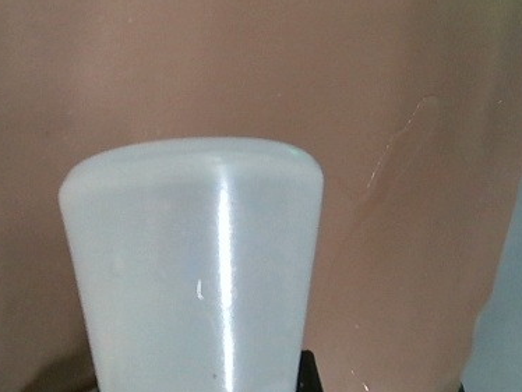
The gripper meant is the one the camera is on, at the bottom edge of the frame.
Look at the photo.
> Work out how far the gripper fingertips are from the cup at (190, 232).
Roughly 2.9 inches.
